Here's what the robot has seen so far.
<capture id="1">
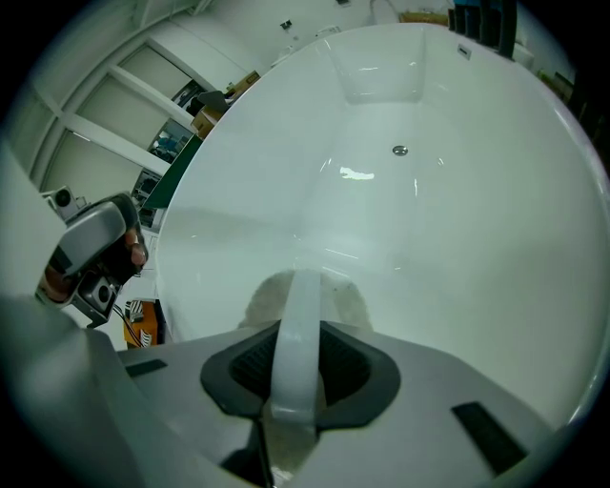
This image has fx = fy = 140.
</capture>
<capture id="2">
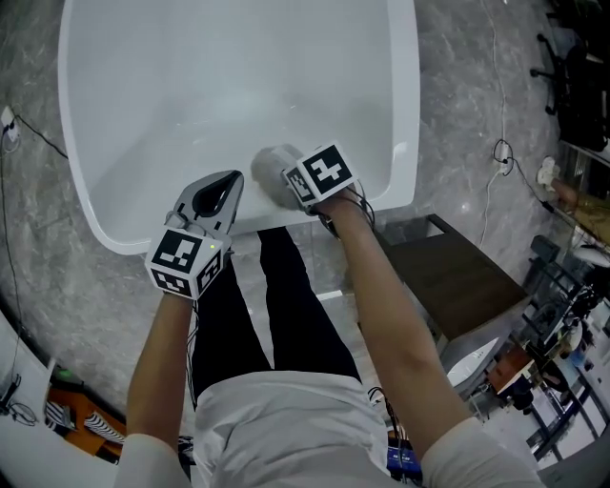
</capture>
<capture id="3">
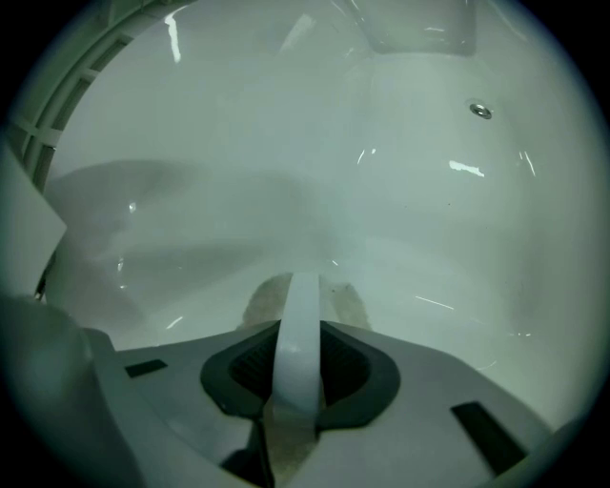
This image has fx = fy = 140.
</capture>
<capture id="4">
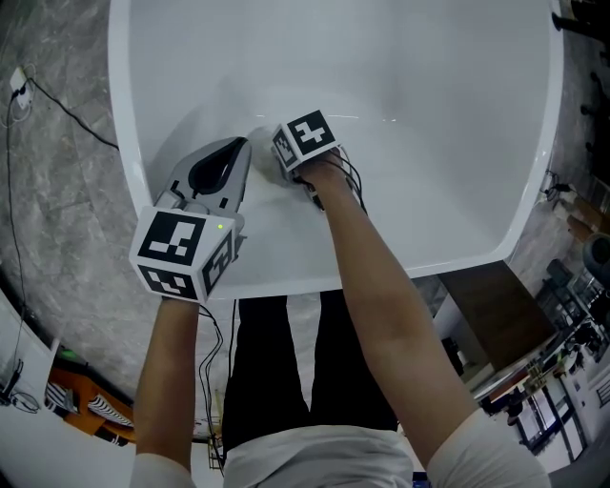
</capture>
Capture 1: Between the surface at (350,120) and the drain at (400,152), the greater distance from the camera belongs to the surface at (350,120).
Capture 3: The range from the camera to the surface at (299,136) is 26 centimetres.
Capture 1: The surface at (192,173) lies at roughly 31 centimetres from the camera.
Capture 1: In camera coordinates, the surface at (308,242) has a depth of 57 centimetres.
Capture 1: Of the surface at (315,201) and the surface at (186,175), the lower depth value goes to the surface at (186,175).
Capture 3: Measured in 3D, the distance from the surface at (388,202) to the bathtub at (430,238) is 10 centimetres.
